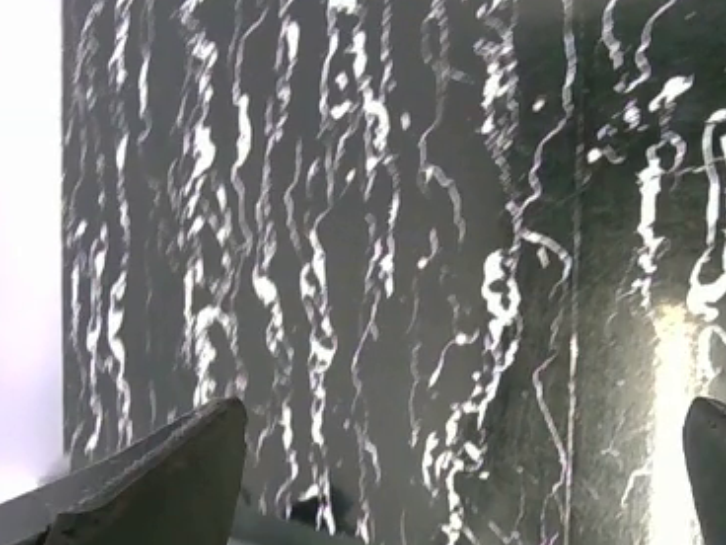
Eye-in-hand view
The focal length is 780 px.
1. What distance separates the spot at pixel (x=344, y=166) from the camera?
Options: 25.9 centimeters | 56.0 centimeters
56.0 centimeters
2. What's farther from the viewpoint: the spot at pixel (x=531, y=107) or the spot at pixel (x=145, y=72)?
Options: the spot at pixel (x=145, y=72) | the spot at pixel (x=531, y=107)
the spot at pixel (x=145, y=72)
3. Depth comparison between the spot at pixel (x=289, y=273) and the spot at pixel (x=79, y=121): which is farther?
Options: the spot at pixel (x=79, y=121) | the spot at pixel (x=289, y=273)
the spot at pixel (x=79, y=121)
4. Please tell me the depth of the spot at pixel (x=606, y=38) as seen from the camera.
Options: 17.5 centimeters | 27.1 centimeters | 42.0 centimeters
42.0 centimeters
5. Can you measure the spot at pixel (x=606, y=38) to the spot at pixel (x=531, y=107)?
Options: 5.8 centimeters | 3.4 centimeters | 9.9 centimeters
5.8 centimeters
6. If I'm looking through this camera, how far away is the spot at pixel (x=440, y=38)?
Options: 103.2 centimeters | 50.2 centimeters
50.2 centimeters
